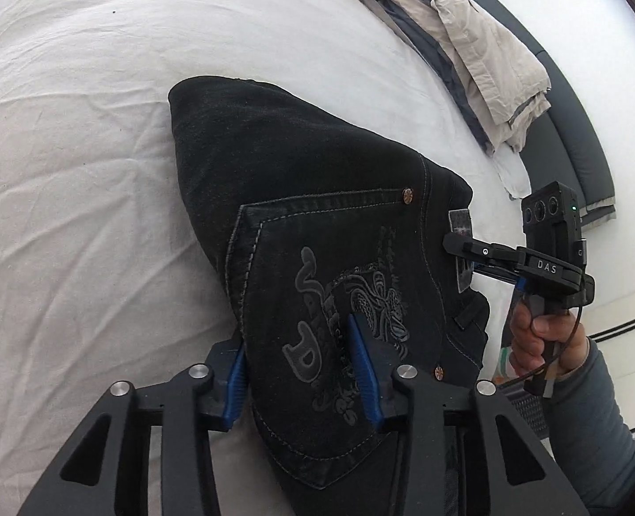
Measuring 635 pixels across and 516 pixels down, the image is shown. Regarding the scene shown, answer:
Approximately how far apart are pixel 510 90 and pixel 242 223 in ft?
3.303

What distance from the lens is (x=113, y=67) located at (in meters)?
0.094

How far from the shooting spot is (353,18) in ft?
1.405

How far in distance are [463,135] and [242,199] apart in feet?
2.436

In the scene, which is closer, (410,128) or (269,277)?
(269,277)

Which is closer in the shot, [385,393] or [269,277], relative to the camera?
[385,393]

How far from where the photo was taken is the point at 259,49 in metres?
0.177

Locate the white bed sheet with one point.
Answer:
(67,186)

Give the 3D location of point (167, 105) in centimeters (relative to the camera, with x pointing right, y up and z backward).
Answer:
(-8.2, 8.4, -11.7)

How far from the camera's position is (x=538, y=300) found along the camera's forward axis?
0.611 feet

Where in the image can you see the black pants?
(311,212)

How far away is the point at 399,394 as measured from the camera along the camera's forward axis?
71 mm

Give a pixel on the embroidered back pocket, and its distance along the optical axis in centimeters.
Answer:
(337, 310), 12.1 centimeters

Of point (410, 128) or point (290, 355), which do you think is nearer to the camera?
point (290, 355)

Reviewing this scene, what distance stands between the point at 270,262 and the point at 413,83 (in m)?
0.563

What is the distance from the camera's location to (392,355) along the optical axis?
3.54 inches

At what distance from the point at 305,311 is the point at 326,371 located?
29mm

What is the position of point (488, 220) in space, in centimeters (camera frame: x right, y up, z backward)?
(34.1, 7.1, -46.6)

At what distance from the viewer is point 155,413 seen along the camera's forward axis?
58 mm

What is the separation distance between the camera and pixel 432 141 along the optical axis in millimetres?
374
